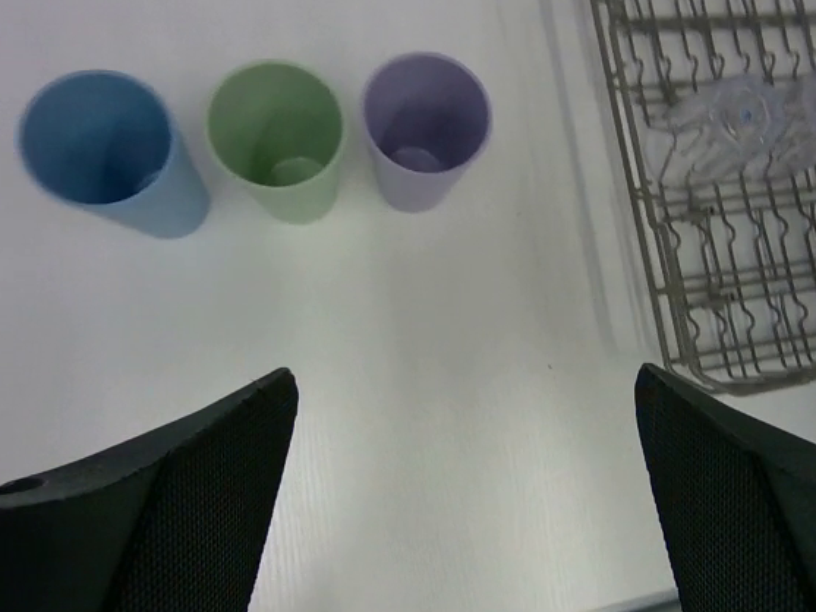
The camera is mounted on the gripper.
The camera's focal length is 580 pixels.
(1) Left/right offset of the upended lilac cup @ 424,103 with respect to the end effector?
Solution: left by 29mm
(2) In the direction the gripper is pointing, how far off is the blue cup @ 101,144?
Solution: 258mm
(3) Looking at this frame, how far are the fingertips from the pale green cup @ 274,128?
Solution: 343mm
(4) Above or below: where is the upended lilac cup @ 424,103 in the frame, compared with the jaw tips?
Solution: above
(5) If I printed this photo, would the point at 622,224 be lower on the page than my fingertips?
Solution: no
